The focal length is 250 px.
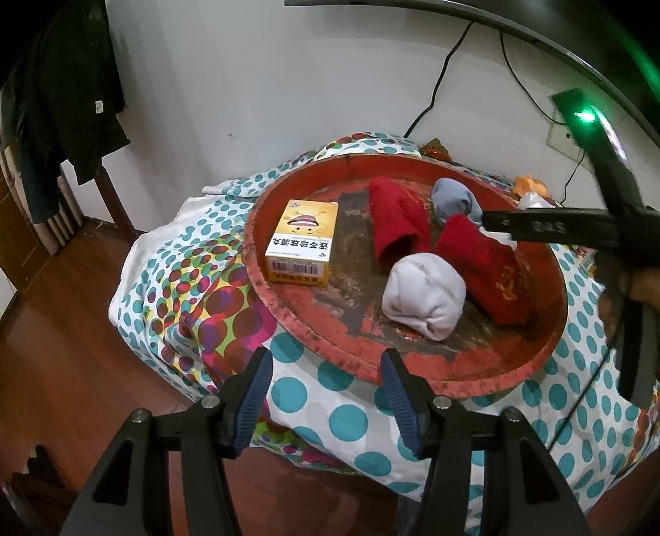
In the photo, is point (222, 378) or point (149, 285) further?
point (149, 285)

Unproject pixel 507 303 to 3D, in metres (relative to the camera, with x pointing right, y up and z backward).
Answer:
(0.148, -0.015, -0.168)

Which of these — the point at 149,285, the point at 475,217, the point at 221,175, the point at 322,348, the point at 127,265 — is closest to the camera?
the point at 322,348

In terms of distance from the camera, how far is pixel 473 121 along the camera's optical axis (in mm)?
348

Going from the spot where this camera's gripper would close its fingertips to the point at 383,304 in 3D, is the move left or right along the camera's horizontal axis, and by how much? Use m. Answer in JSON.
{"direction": "right", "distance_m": 0.041}

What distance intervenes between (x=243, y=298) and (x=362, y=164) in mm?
245

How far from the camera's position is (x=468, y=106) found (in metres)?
0.331

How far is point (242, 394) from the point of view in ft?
0.264

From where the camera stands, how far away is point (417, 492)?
125 mm

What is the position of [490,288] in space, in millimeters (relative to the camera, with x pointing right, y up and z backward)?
(135, -3, -176)

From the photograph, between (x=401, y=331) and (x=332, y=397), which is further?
(x=401, y=331)

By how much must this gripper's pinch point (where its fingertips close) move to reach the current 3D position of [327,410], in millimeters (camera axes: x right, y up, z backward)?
(1, -45, -16)

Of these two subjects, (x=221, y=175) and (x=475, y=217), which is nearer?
(x=475, y=217)

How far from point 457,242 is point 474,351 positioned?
0.297ft

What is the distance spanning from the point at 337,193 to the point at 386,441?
0.281m

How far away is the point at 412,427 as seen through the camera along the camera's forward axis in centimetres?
7.0

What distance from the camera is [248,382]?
8.8 centimetres

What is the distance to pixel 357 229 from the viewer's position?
0.263 metres

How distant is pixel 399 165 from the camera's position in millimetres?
324

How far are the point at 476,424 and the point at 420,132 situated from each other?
1.683ft

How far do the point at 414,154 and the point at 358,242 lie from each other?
0.804 feet

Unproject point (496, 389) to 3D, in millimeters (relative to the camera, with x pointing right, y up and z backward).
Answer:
(97, -60, -112)

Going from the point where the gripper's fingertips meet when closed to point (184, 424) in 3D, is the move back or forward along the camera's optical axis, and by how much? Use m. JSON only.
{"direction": "back", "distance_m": 0.069}

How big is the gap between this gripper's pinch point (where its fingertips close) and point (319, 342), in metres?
0.008

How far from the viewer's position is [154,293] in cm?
34.9

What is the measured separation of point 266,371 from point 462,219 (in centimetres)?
19.9

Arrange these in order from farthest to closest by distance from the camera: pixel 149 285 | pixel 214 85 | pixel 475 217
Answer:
pixel 214 85 → pixel 149 285 → pixel 475 217
